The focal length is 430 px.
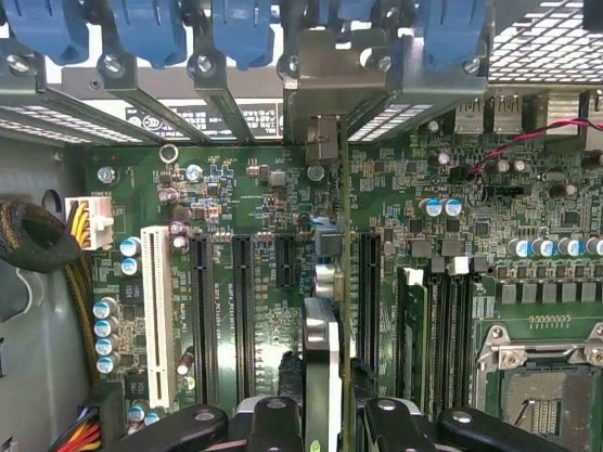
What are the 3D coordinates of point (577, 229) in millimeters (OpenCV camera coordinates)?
(140, 2, 215)

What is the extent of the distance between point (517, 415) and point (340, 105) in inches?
7.74

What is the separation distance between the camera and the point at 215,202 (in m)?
0.207

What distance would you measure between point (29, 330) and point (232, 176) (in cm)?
10.8

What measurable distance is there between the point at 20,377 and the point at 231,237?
0.103 m

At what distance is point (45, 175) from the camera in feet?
0.595

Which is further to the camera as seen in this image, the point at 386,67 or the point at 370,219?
the point at 370,219

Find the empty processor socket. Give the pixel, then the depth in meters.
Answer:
(546,389), 0.219 meters

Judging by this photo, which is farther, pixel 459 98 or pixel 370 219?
pixel 370 219

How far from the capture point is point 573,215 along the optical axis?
0.214 meters

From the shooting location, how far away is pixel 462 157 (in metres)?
0.207

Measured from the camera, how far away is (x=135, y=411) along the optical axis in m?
0.207

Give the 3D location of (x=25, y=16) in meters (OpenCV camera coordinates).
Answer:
(-0.052, -0.040, 0.081)

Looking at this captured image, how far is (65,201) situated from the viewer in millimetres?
183

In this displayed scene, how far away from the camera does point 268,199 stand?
20.8 cm

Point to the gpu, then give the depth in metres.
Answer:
[322, 375], 0.134 metres

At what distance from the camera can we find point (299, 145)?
0.675 ft

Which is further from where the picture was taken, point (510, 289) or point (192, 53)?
point (510, 289)

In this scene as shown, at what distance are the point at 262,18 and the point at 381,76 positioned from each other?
1.19 inches
